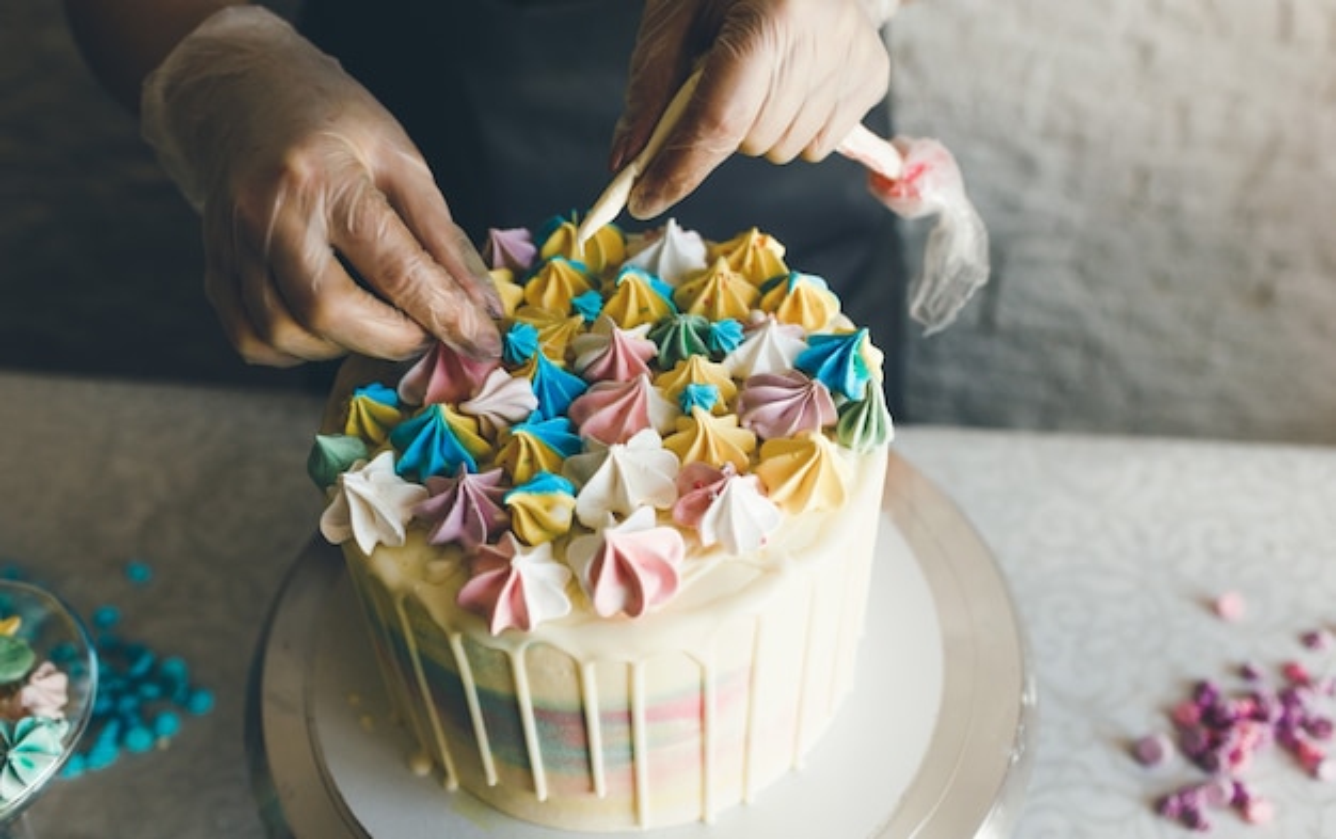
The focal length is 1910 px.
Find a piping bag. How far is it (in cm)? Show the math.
Location: (893, 186)
Endpoints: (637, 156), (987, 238)
Size in pixels = √((987 − 637)² + (238 − 156)²) = 359 px
True size ≈ 12.9 cm
Distance = focal length × true size / size in pixels = 1910 × 12.9 / 359 = 68.6 cm
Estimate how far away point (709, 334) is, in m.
0.63
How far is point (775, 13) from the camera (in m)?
0.60
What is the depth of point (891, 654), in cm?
66.9
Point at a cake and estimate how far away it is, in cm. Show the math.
Location: (617, 526)
Endpoints: (523, 816), (711, 244)
Size in pixels = √((711 − 523)² + (816 − 244)²) = 602 px
True size ≈ 18.7 cm
Distance = focal length × true size / size in pixels = 1910 × 18.7 / 602 = 59.3 cm
